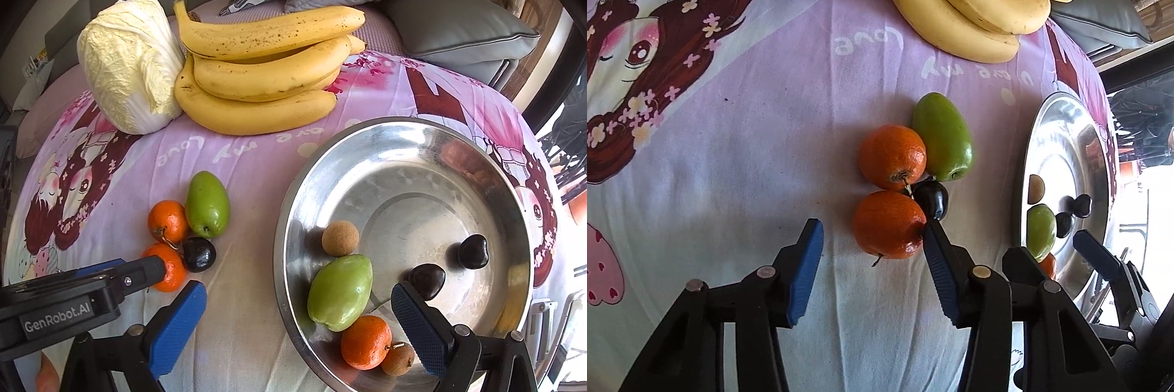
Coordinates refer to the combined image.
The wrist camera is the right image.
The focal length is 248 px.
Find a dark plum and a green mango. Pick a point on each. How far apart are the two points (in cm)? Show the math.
Dark plum: pixel (932, 199), depth: about 14.1 cm
Green mango: pixel (943, 136), depth: about 14.2 cm
Gap in the image plane: about 3.7 cm
Depth gap = 14.2 - 14.1 = 0.1 cm
Distance = sqrt(gap in the image plane^2 + depth gap^2) = sqrt(3.7^2 + 0.1^2) = 3.7 cm
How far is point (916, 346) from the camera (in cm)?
13.9
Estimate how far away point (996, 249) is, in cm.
17.5
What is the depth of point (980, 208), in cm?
17.5
